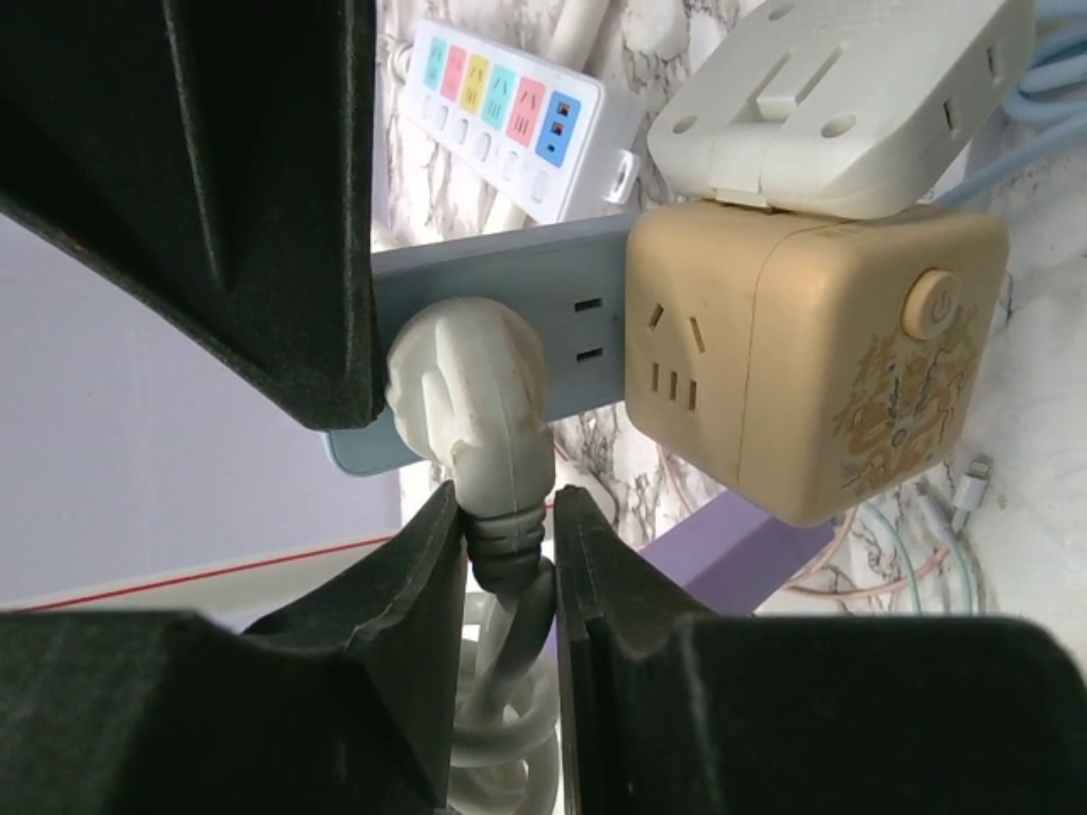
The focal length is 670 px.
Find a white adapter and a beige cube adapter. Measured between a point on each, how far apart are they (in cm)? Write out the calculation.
White adapter: pixel (851, 102), depth ~ 11.6 cm
Beige cube adapter: pixel (816, 374), depth ~ 11.5 cm
Difference across the image ~ 4.8 cm
Depth difference = 11.6 - 11.5 = 0.1 cm
Straight-line distance = sqrt(difference across the image**2 + depth difference**2) = sqrt(4.8**2 + 0.1**2) = 4.8 cm
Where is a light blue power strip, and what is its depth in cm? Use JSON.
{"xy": [510, 281], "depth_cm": 14.5}
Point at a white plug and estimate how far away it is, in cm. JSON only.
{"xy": [469, 391], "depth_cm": 12.1}
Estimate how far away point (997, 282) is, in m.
0.130
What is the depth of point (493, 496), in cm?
12.2
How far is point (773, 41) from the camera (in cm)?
13.9
